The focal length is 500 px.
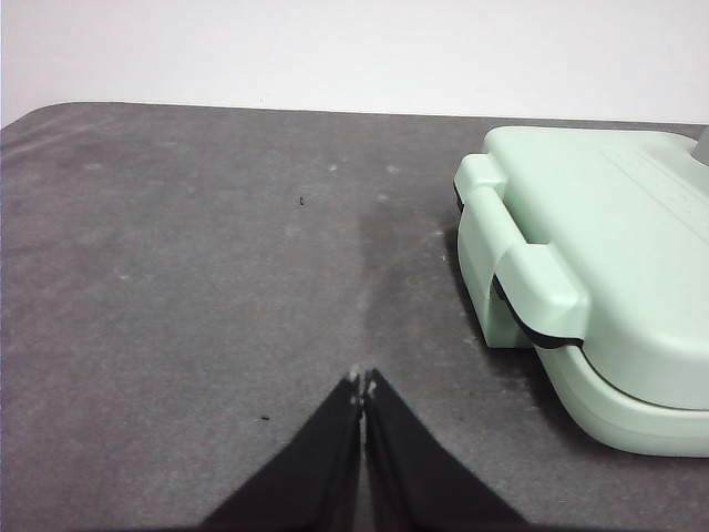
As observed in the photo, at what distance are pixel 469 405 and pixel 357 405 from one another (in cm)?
17.8

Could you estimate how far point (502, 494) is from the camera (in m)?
0.223

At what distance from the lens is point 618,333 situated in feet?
0.664

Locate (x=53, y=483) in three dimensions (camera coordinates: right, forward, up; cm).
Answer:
(-13.3, 21.7, -9.3)

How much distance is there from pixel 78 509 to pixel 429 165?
435 mm

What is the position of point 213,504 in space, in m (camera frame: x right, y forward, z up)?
(-0.063, 0.213, -0.101)

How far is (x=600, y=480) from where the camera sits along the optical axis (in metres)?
0.231

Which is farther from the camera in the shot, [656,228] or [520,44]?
[520,44]

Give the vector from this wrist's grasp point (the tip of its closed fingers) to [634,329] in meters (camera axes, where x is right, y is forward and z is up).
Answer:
(0.105, 0.075, 0.005)

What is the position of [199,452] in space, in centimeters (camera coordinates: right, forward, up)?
(-7.5, 23.4, -8.6)

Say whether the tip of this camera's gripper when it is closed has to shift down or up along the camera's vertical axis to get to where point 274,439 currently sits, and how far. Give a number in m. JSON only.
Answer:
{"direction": "down", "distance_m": 0.053}

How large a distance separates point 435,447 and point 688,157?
13.65 inches

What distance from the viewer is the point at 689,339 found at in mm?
190

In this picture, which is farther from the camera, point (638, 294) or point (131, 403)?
point (131, 403)

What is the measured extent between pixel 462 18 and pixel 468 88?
8.8cm

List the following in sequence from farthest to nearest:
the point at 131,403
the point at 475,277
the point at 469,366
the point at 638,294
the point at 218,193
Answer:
the point at 218,193 → the point at 475,277 → the point at 469,366 → the point at 131,403 → the point at 638,294

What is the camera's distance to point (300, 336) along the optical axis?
0.303 metres

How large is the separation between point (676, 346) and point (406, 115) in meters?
0.548

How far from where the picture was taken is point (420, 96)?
0.688 metres

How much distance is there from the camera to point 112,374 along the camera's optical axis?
0.886ft

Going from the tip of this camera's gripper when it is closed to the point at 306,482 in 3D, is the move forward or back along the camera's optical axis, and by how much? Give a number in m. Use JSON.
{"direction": "back", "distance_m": 0.048}

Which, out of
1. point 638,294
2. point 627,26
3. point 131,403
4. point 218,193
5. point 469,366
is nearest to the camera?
point 638,294

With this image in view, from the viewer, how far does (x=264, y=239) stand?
0.394 meters

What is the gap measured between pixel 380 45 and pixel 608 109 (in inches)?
13.18

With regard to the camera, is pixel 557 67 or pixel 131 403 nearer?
pixel 131 403

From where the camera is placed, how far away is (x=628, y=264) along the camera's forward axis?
0.228m

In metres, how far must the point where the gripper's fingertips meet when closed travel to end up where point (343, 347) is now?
0.176
